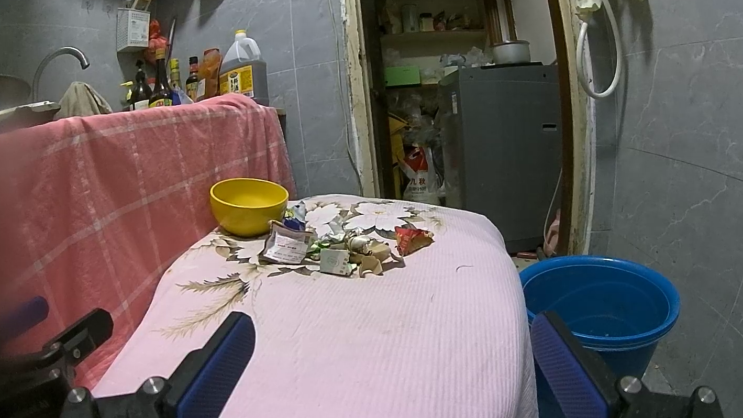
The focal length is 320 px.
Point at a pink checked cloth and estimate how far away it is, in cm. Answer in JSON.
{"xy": [122, 185], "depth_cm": 31.6}
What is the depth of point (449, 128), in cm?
148.6
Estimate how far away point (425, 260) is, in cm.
40.4
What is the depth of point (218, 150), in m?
0.553
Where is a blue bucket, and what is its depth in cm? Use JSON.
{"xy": [601, 306], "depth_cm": 48.7}
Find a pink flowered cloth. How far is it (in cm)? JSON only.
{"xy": [353, 363], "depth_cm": 23.2}
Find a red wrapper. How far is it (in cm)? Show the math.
Location: (413, 239)
Edges: (396, 241), (432, 235)
Size in the image = √((432 - 396)² + (241 - 235)²) = 36 px
Actual size ≈ 5.2 cm
Depth = focal length · actual size / size in the image = 320 · 5.2 / 36 = 46.2 cm
